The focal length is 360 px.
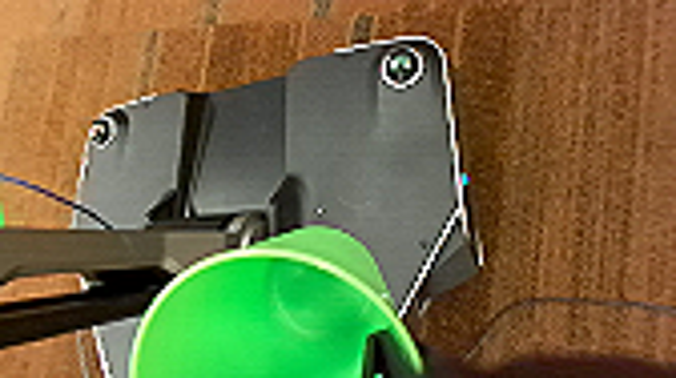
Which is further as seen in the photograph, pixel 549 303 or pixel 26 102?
pixel 26 102

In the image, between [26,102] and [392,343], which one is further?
[26,102]

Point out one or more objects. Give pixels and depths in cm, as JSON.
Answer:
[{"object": "green bowl", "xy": [267, 311], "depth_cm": 18.1}]

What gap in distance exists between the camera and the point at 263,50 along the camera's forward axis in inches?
34.79

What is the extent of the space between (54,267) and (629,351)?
2.569ft

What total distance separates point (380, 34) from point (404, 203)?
1.605 feet

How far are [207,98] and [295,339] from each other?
52.6cm

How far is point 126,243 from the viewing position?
32.0cm

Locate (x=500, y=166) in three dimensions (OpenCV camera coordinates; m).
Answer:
(0.303, -0.041, 0.672)

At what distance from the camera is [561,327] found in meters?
0.617

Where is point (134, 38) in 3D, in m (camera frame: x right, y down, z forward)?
(-0.578, -0.433, 1.039)

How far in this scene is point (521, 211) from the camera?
0.654 meters

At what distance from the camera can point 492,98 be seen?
27.18 inches

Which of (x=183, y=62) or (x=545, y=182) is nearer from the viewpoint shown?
(x=545, y=182)

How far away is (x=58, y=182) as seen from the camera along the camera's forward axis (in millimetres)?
1075

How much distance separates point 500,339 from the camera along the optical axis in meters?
0.642

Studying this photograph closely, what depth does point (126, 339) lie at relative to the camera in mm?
558

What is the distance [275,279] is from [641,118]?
717mm
